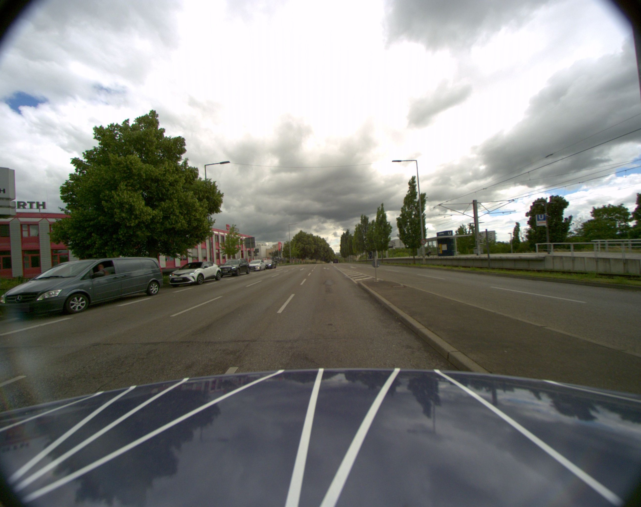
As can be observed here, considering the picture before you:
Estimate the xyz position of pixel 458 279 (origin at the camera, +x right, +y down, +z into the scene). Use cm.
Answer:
(792, 133, 1302)

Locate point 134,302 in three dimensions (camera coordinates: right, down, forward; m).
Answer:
(-7.94, 1.98, 9.56)

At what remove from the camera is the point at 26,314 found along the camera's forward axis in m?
6.62

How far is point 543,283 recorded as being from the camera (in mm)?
10245

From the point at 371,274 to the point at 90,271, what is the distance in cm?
1590

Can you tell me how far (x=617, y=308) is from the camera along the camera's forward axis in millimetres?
5995

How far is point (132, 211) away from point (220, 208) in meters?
6.78

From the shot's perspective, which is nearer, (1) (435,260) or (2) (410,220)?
(2) (410,220)

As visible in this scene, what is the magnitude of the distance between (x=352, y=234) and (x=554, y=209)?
4074 cm

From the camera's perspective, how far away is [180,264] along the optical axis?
3494cm

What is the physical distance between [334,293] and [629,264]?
1655 centimetres

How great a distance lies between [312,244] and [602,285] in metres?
70.5

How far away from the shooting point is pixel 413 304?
656 cm

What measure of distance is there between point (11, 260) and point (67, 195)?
22.1 meters

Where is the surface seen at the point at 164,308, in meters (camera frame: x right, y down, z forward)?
(-5.56, 1.86, 7.96)

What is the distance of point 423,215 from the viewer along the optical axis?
84.2 feet

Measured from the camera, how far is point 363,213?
160ft

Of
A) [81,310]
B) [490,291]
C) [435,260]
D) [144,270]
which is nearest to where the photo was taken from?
[81,310]

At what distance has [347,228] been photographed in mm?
75814

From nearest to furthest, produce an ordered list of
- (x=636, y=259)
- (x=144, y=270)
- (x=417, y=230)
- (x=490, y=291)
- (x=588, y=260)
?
(x=490, y=291), (x=144, y=270), (x=636, y=259), (x=588, y=260), (x=417, y=230)

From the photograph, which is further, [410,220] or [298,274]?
[410,220]

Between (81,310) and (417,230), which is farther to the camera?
(417,230)

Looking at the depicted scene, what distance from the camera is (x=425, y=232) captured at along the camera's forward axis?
83.8ft
